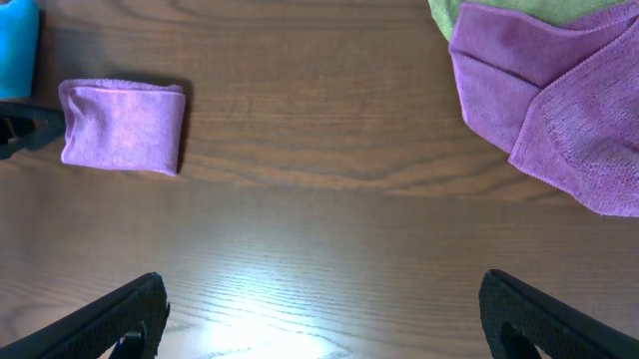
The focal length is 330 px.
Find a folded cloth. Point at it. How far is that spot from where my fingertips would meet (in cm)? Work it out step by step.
Where the fingertips would meet: pixel (315, 296), depth ≈ 9.5 cm
Folded cloth: pixel (123, 126), depth ≈ 39.6 cm
Forward = object depth − fingertip depth = 39.6 − 9.5 = 30.1 cm
Right of the fingertips ≈ -23.7 cm
Down from the fingertips ≈ -9.9 cm
Distance = √(forward² + right² + down²) = √(30.1² + (-23.7)² + (-9.9)²) = 39.6 cm
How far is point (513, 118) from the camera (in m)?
0.326
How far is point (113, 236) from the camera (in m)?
0.428
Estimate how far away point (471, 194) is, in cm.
34.5
